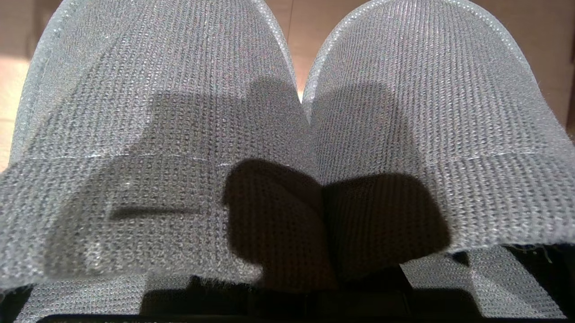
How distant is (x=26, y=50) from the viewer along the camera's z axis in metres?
0.53
